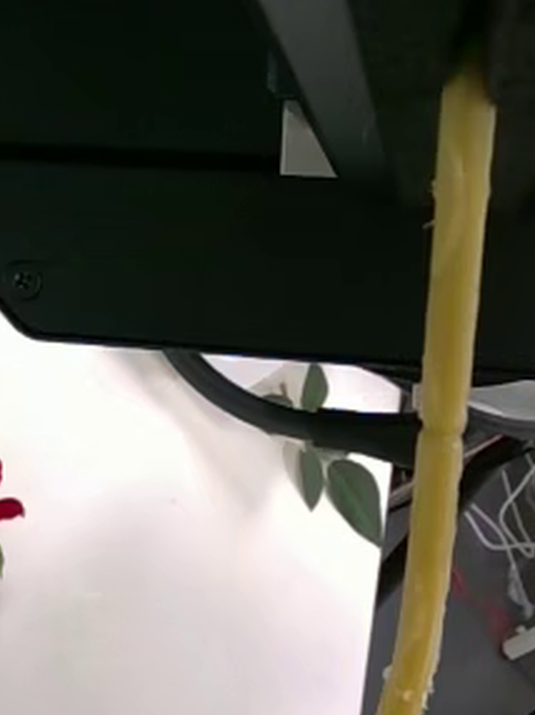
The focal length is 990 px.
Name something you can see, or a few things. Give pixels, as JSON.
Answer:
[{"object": "yellowish stem", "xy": [423, 558]}]

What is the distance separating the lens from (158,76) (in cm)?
10.5

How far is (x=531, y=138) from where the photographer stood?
64mm

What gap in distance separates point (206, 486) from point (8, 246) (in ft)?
1.594

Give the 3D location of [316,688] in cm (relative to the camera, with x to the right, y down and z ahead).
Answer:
(2.8, 19.3, 55.7)

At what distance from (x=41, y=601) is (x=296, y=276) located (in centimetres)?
35.6

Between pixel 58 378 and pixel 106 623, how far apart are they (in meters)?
0.143

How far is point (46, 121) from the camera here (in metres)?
0.108

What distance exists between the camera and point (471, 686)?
2522 mm

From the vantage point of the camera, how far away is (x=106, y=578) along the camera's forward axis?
469 millimetres

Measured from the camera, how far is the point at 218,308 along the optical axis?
0.108 meters

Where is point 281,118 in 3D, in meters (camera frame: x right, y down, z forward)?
(0.001, -0.024, 0.103)

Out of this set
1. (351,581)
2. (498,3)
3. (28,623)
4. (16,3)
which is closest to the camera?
(498,3)

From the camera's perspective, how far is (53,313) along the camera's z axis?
111 mm

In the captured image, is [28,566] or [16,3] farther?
[28,566]

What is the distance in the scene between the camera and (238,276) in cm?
10.6

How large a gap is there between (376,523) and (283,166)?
65.5 centimetres

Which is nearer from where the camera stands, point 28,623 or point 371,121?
point 371,121
